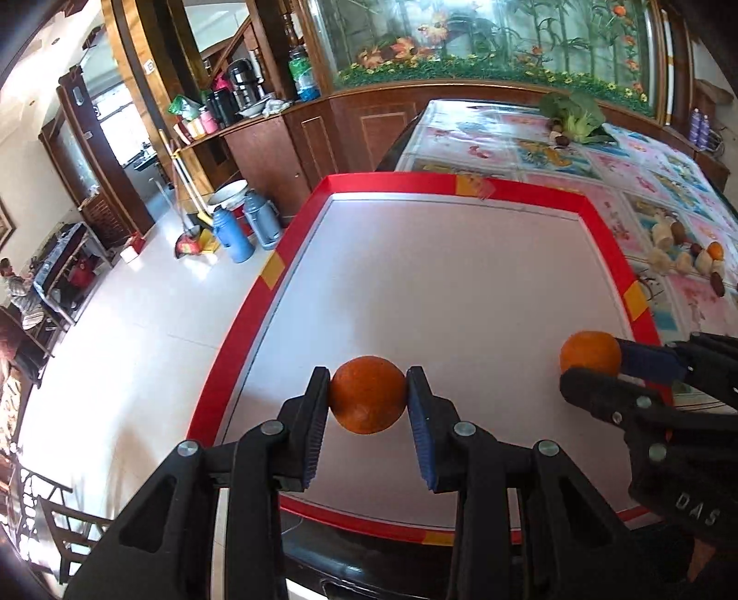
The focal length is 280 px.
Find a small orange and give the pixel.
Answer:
(716, 250)

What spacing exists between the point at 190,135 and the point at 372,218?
1.723m

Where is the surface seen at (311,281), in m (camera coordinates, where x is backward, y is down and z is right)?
(-0.194, -0.016, -0.038)

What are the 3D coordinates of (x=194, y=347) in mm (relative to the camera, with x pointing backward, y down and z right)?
(-1188, 211, -833)

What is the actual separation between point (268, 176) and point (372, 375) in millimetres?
1533

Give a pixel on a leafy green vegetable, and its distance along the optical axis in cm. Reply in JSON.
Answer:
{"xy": [574, 116], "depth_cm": 29.4}

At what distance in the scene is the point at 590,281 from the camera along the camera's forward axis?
159mm

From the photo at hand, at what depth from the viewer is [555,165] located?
0.916ft

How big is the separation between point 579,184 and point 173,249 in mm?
2499

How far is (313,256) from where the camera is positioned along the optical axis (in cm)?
20.9

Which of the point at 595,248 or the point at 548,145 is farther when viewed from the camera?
the point at 548,145

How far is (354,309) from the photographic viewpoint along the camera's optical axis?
175 mm

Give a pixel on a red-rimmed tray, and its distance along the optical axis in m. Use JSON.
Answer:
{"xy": [277, 266], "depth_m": 0.188}

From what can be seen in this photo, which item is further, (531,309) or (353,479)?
(531,309)

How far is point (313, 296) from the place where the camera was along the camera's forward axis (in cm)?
18.6

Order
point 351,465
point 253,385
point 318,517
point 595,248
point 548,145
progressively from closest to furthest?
point 318,517, point 351,465, point 253,385, point 595,248, point 548,145

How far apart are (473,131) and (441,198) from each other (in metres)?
0.256

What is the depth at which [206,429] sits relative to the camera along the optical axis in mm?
124

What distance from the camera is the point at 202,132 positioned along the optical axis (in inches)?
47.12

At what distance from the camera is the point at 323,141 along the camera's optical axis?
1230mm
